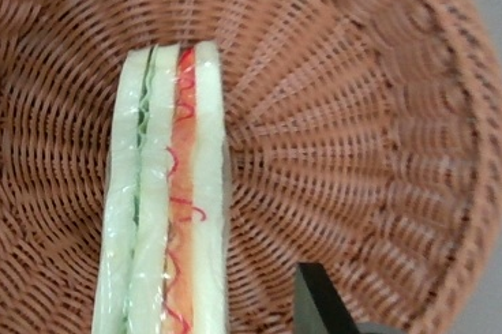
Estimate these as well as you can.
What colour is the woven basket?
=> Reddish brown
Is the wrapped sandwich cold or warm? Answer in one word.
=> Unknown
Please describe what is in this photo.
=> A sandwich in clear wrapping lies in a round woven basket, with its layered filling showing between pale slices. A dark gripper tip reaches in from the bottom edge, and a plain grey surface shows past the basket's rim on the right.
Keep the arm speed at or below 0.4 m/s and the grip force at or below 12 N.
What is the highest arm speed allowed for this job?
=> The highest arm speed allowed is 0.4 m/s.
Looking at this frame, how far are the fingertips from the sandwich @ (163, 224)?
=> 0.052 m
